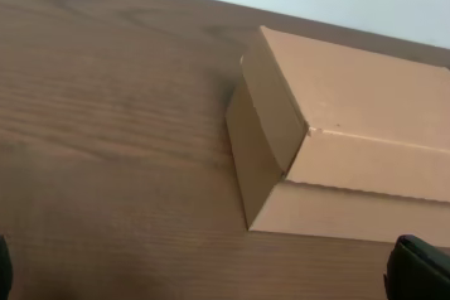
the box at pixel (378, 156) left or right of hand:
Right.
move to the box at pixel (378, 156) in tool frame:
Right: 115 mm, down: 66 mm, forward: 148 mm.
